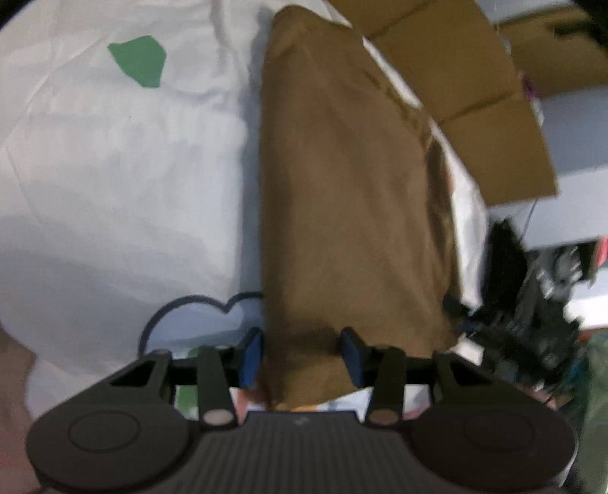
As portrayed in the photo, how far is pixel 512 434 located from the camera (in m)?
0.04

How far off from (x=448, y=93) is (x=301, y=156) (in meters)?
0.41

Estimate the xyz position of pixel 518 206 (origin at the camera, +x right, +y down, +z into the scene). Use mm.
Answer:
(494, -144, 485)

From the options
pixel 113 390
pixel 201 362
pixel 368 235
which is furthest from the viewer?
pixel 368 235

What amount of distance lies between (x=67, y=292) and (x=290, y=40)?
0.23m

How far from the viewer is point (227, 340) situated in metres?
0.14

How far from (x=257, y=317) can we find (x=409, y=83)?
1.606ft

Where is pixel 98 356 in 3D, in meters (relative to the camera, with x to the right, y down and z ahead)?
(-0.086, 0.036, 0.092)

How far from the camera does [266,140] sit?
0.526 ft

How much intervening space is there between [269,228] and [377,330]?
107 mm

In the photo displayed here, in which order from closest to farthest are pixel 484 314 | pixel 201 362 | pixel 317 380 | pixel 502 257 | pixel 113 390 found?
1. pixel 113 390
2. pixel 201 362
3. pixel 317 380
4. pixel 484 314
5. pixel 502 257

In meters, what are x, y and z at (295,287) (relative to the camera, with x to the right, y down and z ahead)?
(-0.003, 0.009, 0.154)

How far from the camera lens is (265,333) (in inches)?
5.71

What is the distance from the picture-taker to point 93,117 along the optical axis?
9.6 cm

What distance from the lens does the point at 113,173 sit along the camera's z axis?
107 millimetres

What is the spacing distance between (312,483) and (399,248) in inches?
8.61

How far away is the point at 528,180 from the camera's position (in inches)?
15.48

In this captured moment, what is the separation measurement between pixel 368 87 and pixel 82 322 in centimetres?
30.5

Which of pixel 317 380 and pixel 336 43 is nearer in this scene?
pixel 317 380

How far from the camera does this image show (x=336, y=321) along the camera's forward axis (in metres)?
0.17

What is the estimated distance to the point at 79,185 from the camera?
9.4 cm

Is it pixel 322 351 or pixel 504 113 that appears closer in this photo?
pixel 322 351

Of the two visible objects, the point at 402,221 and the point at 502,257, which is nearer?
the point at 402,221
